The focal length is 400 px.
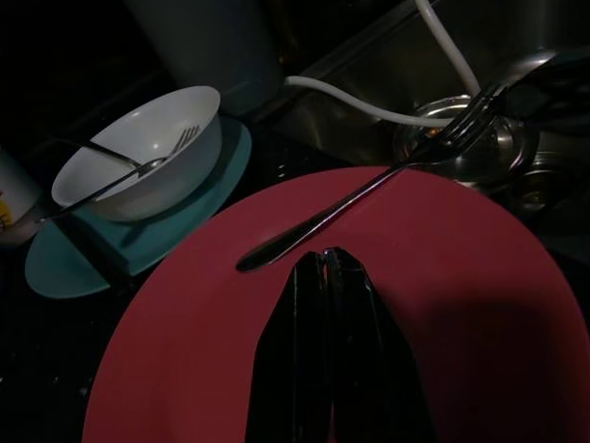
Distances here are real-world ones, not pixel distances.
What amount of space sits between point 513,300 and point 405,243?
0.06 m

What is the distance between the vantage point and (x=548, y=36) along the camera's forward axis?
58.2 cm

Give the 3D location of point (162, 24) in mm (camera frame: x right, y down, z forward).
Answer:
(-119, -176, 343)

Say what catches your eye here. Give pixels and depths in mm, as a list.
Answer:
- fork (346, 202): 228 mm
- red plate (448, 315): 168 mm

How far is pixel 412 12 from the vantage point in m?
0.51

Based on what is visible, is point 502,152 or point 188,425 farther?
point 502,152

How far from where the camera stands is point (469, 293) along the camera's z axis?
167mm

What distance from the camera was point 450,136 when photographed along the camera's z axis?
0.21 metres

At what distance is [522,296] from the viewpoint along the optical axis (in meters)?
0.15

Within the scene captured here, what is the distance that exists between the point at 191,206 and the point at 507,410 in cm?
24.7

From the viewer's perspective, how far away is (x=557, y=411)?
0.12 m

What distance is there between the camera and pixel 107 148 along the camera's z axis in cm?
36.6

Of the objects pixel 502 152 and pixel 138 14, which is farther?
pixel 502 152

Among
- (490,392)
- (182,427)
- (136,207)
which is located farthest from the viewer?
(136,207)

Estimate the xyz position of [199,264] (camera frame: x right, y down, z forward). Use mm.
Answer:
(-60, 27, 243)

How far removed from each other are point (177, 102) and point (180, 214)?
0.417 ft

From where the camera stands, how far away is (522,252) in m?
0.16

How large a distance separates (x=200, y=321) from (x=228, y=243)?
0.169 feet
